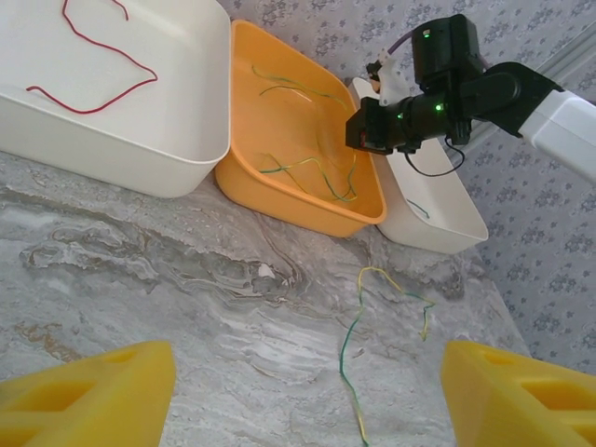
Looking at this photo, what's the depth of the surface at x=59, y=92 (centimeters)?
37.8 cm
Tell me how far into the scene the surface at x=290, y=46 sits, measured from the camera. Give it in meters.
0.630 m
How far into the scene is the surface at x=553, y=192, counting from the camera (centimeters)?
78.2 cm
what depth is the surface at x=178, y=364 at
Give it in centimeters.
30.4 cm
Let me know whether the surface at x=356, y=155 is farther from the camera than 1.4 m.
no
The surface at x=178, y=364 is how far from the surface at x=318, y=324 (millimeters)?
169 mm
